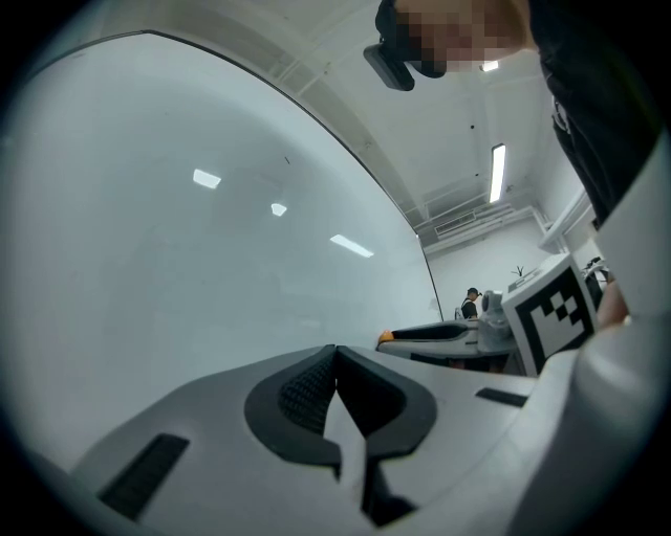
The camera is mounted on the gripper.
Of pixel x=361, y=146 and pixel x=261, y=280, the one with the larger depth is pixel x=361, y=146.
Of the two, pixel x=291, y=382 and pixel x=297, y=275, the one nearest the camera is pixel x=291, y=382.
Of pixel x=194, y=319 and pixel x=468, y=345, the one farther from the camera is pixel x=468, y=345.
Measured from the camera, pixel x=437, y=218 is 3226 millimetres away.
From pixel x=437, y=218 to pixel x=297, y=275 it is 4090 millimetres.
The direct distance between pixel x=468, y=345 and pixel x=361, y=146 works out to 2561 millimetres.
